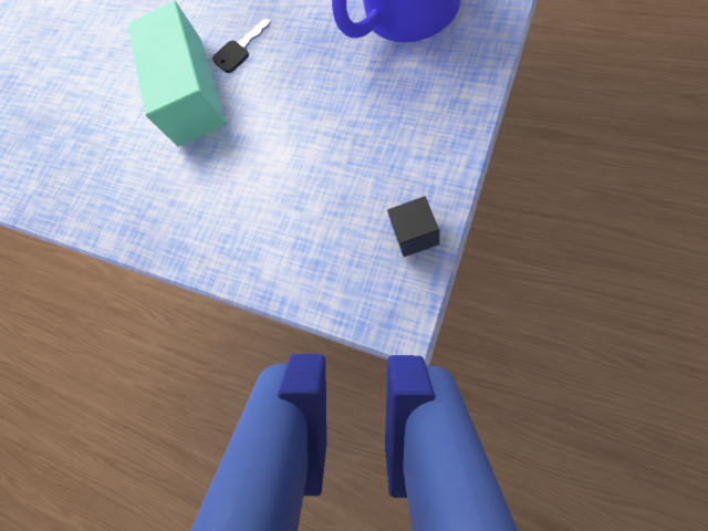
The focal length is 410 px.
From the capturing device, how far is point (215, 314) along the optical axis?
4.157 ft

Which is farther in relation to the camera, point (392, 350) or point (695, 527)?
point (695, 527)

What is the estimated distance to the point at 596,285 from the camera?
1070 millimetres

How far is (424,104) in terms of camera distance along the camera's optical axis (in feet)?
0.964

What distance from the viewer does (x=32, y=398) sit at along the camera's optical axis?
4.281ft

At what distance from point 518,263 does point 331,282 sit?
982mm

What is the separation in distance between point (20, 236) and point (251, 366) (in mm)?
1091

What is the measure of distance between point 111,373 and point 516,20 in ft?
4.637

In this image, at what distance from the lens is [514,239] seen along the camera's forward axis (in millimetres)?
1151

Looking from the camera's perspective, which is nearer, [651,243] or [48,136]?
[48,136]

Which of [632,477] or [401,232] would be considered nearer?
[401,232]

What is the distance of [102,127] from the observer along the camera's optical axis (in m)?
0.353

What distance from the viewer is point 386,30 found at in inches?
12.22

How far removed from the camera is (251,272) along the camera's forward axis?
28.0cm

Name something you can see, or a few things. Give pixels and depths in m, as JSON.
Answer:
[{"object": "cube", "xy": [414, 226], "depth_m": 0.240}, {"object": "key", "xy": [236, 50], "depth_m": 0.344}, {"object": "block", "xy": [175, 75], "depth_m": 0.297}]

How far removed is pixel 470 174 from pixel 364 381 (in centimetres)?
92.6

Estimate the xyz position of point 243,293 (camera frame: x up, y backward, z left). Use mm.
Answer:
(-19, -276, 75)

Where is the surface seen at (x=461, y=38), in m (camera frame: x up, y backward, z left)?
(0.170, -0.305, -0.081)
